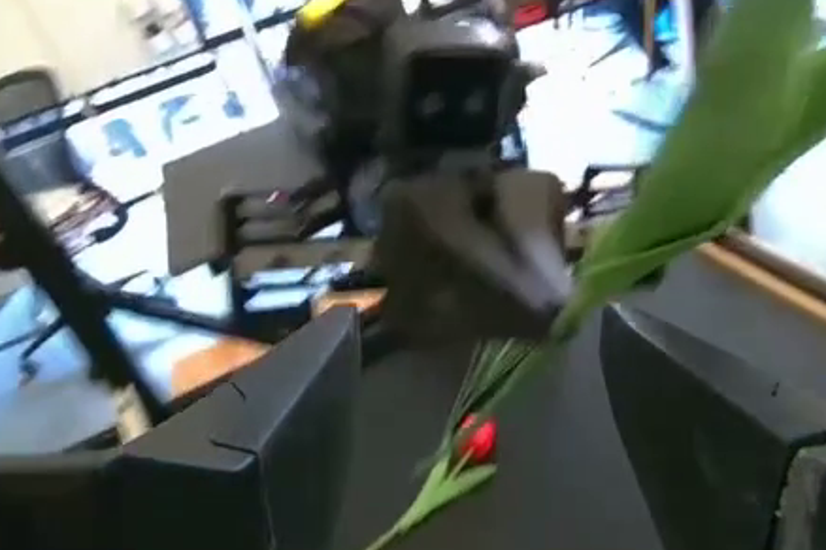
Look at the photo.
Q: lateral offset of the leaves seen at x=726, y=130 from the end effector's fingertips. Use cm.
3.5 centimeters right.
